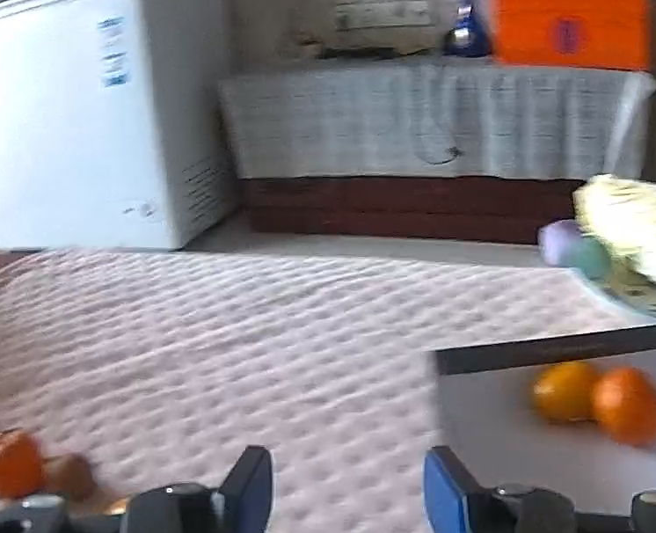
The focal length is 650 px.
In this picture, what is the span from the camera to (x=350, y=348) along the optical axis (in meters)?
0.433

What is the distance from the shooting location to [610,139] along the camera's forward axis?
157.2 centimetres

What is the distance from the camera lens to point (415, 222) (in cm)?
185.3

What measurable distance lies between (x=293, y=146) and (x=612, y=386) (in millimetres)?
1692

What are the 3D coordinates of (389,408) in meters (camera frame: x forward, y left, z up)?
(0.365, -0.035, -0.081)

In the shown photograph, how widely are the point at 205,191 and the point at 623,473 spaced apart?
1.874 m

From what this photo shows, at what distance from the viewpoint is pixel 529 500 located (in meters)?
0.088

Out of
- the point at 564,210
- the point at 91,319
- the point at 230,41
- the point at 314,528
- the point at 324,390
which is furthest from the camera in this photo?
the point at 230,41

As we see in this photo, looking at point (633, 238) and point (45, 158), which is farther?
point (45, 158)

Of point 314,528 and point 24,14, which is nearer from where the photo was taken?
point 314,528

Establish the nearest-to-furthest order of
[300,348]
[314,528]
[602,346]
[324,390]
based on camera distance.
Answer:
1. [314,528]
2. [602,346]
3. [324,390]
4. [300,348]

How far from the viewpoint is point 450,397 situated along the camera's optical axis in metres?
0.333

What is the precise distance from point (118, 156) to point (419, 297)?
1.563m

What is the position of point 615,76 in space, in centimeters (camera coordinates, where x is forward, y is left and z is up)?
(148.9, -72.2, 49.0)

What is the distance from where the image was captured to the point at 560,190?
1679mm

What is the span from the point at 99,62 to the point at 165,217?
50.4 centimetres

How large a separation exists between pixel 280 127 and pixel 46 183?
31.00 inches

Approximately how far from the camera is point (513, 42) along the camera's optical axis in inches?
63.19

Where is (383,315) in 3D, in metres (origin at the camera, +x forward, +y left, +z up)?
(0.472, -0.040, -0.035)

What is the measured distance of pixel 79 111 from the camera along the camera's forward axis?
182.8cm

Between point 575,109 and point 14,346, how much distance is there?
1488mm

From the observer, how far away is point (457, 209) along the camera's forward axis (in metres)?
1.792
